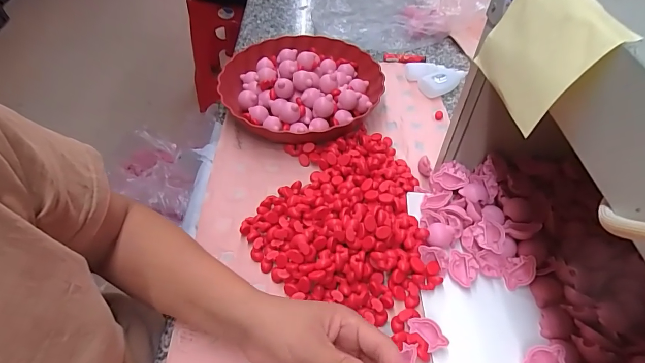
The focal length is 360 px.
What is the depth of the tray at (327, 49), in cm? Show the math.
Opposite edges: (217, 89), (385, 89)
True size ≈ 26.6 cm
Size in pixels = 385 - 217 = 168 px
Depth = focal length × true size / size in pixels = 360 × 26.6 / 168 = 57.0 cm
